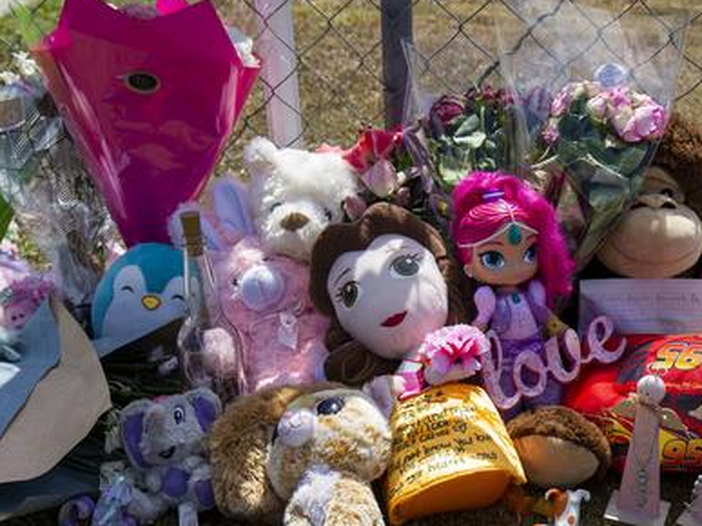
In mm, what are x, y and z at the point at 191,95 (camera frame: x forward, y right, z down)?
(2285, -347, -367)

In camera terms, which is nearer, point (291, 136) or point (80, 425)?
point (80, 425)

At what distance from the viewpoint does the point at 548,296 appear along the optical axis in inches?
82.6

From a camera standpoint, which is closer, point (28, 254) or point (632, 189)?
point (632, 189)

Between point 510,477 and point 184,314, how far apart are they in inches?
31.0

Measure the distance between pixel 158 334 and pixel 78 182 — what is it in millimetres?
448

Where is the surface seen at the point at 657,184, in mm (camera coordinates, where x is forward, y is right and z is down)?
(2129, 649, -167)

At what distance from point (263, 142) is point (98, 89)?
14.5 inches

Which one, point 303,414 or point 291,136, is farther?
point 291,136

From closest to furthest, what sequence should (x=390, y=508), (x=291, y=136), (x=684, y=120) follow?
(x=390, y=508), (x=684, y=120), (x=291, y=136)

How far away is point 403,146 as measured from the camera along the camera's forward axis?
2.27 meters

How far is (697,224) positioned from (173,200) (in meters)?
1.18

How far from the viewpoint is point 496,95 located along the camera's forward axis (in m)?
2.22

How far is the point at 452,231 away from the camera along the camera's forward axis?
6.93ft

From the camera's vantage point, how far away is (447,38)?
7.76ft

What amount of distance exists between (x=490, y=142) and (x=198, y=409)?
819mm

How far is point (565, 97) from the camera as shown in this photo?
6.96 feet

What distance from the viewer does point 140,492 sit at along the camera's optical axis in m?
1.95

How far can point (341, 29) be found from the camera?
5.04 meters

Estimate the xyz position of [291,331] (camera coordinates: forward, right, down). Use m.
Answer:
(2.19, -0.13, 0.14)

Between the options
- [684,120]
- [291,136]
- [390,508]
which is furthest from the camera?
[291,136]

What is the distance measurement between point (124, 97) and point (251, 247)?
16.7 inches

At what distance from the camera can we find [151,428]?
6.47 feet
